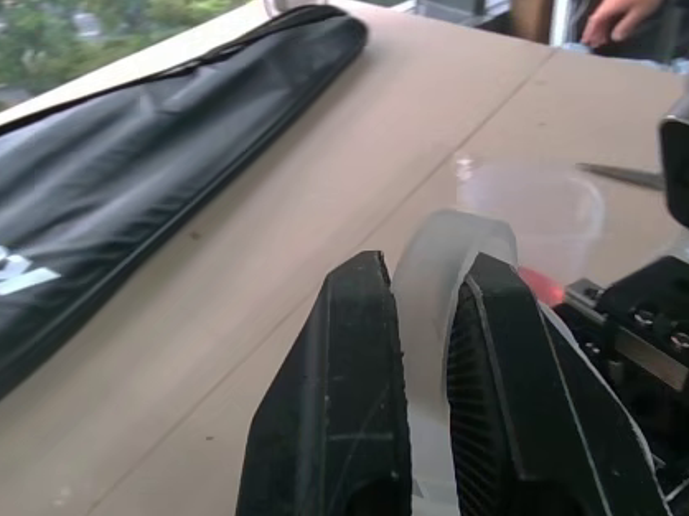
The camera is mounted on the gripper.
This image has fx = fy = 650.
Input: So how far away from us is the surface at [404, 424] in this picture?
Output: 64 millimeters
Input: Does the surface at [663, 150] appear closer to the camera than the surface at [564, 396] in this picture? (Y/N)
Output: N
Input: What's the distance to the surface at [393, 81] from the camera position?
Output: 607 millimeters
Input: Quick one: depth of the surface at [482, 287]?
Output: 81 millimeters
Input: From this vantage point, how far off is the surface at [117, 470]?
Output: 300 millimeters
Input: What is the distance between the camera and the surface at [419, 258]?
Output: 90 millimeters
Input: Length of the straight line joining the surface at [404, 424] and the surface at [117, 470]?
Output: 273 millimeters
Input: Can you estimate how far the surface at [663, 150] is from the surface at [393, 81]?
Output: 468 millimeters
